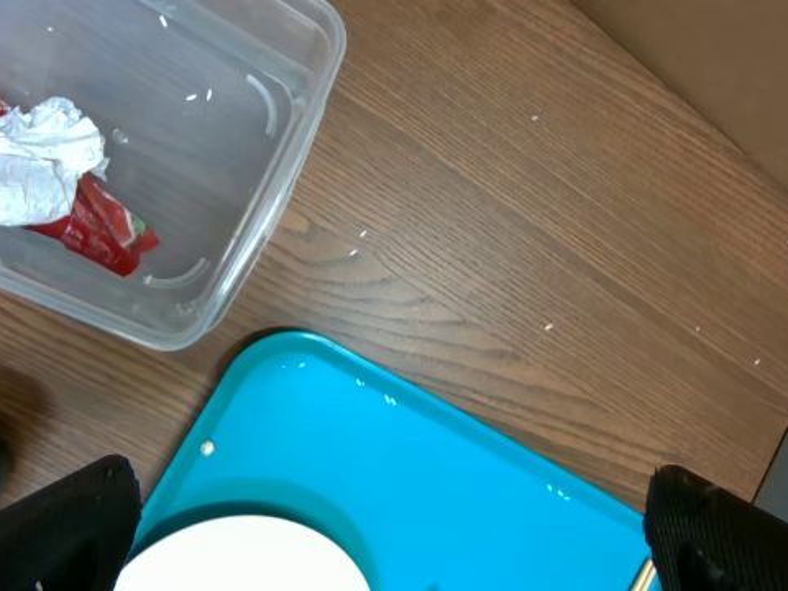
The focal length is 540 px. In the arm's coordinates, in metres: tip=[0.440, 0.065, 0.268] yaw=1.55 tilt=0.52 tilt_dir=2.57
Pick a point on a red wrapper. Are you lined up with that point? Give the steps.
Red wrapper: pixel (102, 230)
Where the gripper would land: (275, 340)
Gap right in the image ≈ -0.097 m
Gap up in the image ≈ 0.066 m
Image right, in the arm's axes = (cos(yaw), sin(yaw)) = (cos(1.55), sin(1.55)) = (0.021, 1.000)
Image up, in the arm's axes = (-sin(yaw), cos(yaw)) = (-1.000, 0.021)
Move = gap right × image right + gap up × image up = -0.097 × (0.021, 1.000) + 0.066 × (-1.000, 0.021) = (-0.068, -0.096) m
Target = tip + move = (0.440, 0.065) + (-0.068, -0.096) = (0.372, -0.031) m
Length of the move = √((-0.068)² + (-0.096)²) = 0.118 m
Lined up (within 0.02 m)? 0.118 ≥ 0.02, so no
